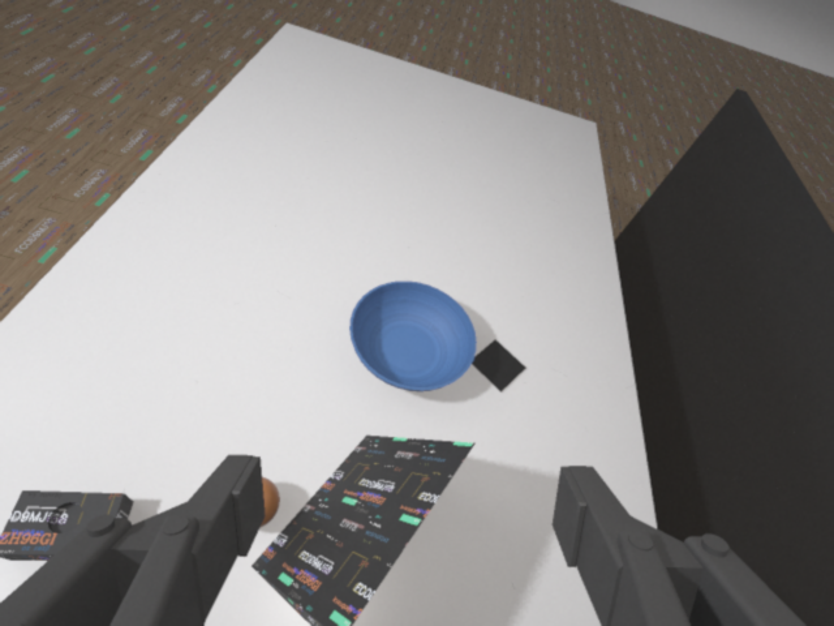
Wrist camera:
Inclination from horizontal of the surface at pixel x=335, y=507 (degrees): 57
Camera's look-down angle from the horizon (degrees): 52
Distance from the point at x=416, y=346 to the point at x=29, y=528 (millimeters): 349
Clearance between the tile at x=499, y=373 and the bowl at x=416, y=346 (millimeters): 22
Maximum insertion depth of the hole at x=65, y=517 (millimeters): 6
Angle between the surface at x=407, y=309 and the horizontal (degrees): 39
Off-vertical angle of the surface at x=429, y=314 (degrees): 49
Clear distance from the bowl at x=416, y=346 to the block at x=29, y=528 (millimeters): 213
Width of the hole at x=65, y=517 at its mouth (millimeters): 21
